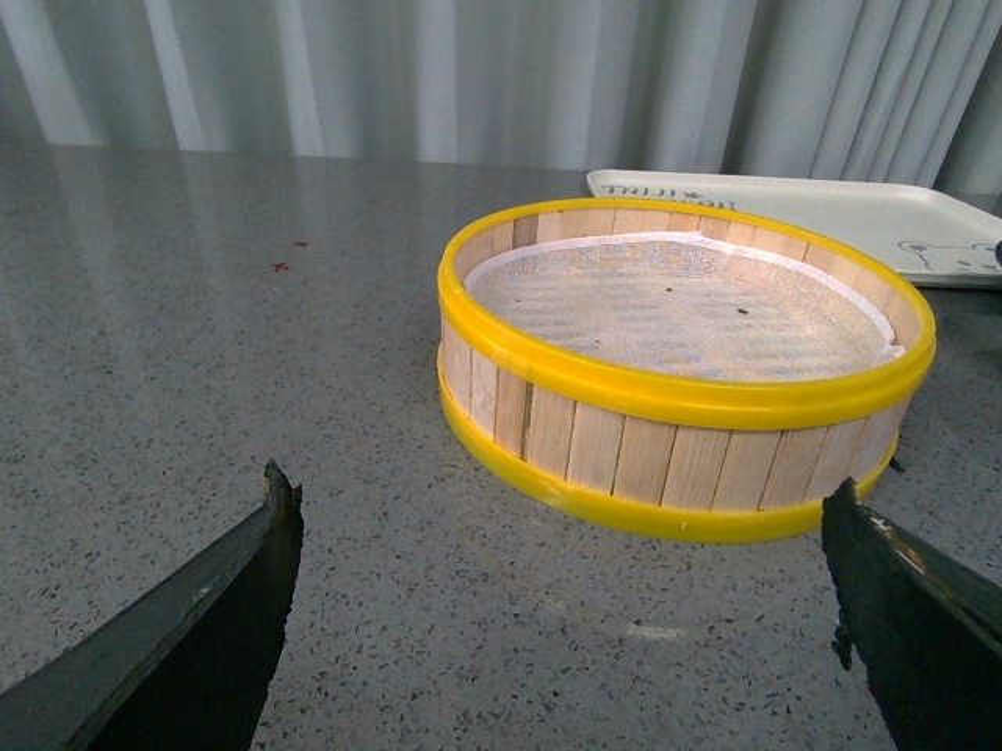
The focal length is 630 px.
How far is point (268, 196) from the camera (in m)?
0.59
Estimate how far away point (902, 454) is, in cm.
28.8
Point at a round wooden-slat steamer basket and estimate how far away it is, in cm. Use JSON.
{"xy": [634, 449], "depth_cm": 21.6}
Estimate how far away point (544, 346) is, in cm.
22.0
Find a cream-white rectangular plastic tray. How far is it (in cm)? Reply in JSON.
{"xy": [933, 238], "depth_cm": 57.8}
